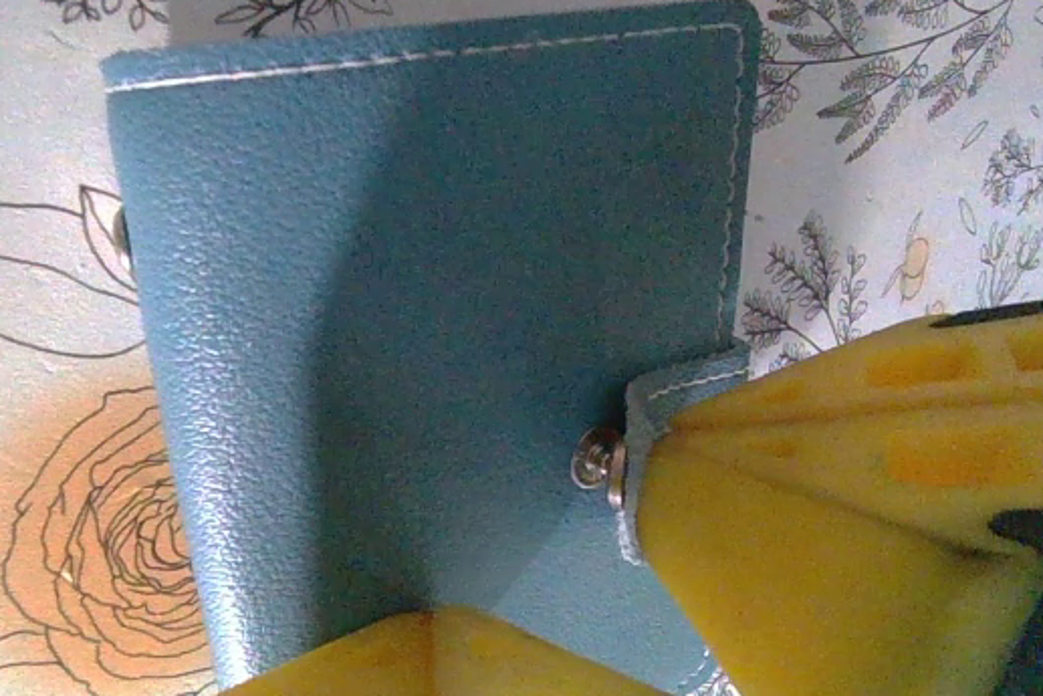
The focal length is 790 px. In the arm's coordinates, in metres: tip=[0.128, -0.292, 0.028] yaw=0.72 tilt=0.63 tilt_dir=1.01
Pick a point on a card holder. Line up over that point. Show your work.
Card holder: at (432, 281)
Spot straight below the gripper: (364, 589)
Offset right in the picture ≈ 0.000 m
Offset up in the picture ≈ 0.045 m
Picture right, in the arm's axes = (cos(yaw), sin(yaw)) = (cos(0.72), sin(0.72)) = (0.752, 0.659)
Picture up, in the arm's axes = (-sin(yaw), cos(yaw)) = (-0.659, 0.752)
Move = offset right × picture right + offset up × picture up = 0.000 × (0.752, 0.659) + 0.045 × (-0.659, 0.752) = (-0.030, 0.034) m
Target = tip + move = (0.128, -0.292) + (-0.030, 0.034) = (0.098, -0.258) m
Length of the move = √((-0.030)² + 0.034²) = 0.045 m
Lined up before moving (within 0.02 m)? 0.045 ≥ 0.02, so no
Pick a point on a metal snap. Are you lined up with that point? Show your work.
Metal snap: at (594, 462)
Spot straight below the gripper: (364, 589)
Offset right in the picture ≈ 0.022 m
Offset up in the picture ≈ 0.019 m
Picture right, in the arm's axes = (cos(yaw), sin(yaw)) = (cos(0.72), sin(0.72)) = (0.752, 0.659)
Picture up, in the arm's axes = (-sin(yaw), cos(yaw)) = (-0.659, 0.752)
Move = offset right × picture right + offset up × picture up = 0.022 × (0.752, 0.659) + 0.019 × (-0.659, 0.752) = (0.004, 0.029) m
Target = tip + move = (0.128, -0.292) + (0.004, 0.029) = (0.132, -0.263) m
Length of the move = √(0.004² + 0.029²) = 0.029 m
Lined up (within 0.02 m)? 0.029 ≥ 0.02, so no
